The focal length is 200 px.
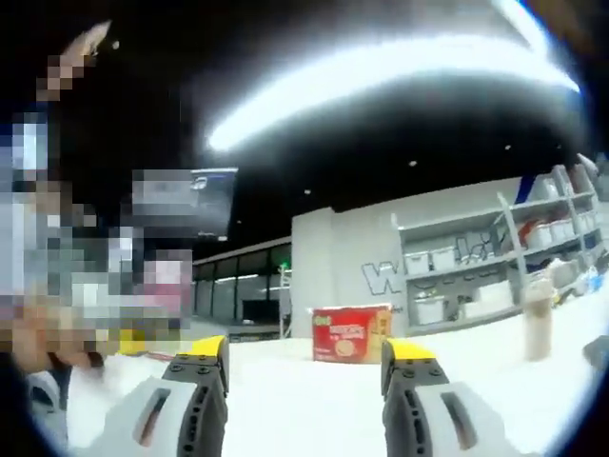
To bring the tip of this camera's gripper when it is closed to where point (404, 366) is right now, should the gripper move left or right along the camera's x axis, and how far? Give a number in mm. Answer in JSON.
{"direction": "right", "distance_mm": 34}

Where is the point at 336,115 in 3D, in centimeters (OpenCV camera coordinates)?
(31.9, -132.5, 172.3)

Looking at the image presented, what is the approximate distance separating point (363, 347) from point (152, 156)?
114.64 inches

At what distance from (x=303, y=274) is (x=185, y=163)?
7.157 feet

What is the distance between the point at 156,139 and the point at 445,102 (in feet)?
10.715

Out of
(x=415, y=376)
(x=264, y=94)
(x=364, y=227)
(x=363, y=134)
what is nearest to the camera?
(x=415, y=376)

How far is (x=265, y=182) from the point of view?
262.5 cm

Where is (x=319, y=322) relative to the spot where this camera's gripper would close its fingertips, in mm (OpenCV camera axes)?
(31, 170, 438)

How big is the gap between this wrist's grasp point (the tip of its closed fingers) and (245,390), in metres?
0.328

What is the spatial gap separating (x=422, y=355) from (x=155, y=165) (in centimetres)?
305.4

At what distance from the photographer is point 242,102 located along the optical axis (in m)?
1.478

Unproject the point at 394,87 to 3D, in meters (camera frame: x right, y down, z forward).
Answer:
(0.856, -1.521, 1.336)

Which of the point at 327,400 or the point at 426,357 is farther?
the point at 327,400

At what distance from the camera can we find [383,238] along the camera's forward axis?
2.273m

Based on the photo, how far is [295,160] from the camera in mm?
2299

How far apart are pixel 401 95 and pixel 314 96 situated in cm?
87.8

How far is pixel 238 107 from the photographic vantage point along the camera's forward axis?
60.09 inches

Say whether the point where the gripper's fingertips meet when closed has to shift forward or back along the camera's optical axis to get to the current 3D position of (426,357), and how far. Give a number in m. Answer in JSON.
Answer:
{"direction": "back", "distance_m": 0.054}

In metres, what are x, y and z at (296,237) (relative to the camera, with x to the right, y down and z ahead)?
(-0.125, -0.122, 2.957)

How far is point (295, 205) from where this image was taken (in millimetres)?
3103

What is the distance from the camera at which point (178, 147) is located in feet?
6.073

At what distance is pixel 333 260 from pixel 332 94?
1915 millimetres

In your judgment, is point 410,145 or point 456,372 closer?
point 456,372

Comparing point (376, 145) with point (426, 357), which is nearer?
point (426, 357)

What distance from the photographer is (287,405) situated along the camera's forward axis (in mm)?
262

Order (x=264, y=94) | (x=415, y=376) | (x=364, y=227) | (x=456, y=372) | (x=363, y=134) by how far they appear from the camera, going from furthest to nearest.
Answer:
(x=364, y=227) → (x=363, y=134) → (x=264, y=94) → (x=456, y=372) → (x=415, y=376)

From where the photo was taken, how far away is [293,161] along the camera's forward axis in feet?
7.575
